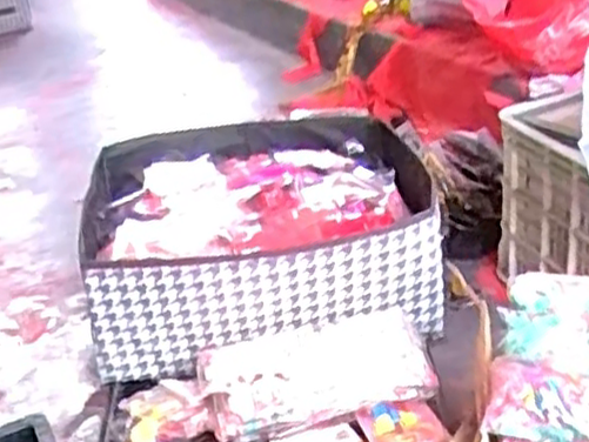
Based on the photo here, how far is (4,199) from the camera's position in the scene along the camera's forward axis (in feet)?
6.972

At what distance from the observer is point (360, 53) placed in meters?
2.348

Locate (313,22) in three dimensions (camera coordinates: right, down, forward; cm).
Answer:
(6.2, -65.2, 274.3)

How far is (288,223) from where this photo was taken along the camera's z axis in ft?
3.234

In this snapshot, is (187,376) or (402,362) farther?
(187,376)

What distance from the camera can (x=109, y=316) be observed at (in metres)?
0.915

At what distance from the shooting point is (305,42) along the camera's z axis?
2739mm

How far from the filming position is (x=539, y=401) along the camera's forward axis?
735 millimetres

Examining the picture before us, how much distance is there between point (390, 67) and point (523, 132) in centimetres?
95.0

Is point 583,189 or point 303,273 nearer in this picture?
point 303,273

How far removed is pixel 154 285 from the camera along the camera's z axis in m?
0.885

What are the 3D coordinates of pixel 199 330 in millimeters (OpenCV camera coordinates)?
(-106, 122, 927)

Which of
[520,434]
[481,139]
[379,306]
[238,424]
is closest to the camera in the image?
[520,434]

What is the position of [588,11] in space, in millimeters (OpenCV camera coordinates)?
(580, -414, 1642)

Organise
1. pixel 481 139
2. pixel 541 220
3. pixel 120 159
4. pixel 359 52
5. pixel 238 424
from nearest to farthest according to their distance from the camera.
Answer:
pixel 238 424
pixel 120 159
pixel 541 220
pixel 481 139
pixel 359 52

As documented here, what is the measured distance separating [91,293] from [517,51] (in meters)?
1.111

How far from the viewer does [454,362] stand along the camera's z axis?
125.1 centimetres

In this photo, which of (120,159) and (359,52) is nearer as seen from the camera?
(120,159)

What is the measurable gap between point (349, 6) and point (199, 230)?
6.700 feet

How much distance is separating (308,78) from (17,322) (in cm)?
146.7

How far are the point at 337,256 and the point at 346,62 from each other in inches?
62.10

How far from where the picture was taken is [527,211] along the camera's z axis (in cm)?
133.1

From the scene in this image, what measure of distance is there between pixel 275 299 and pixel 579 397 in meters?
0.329
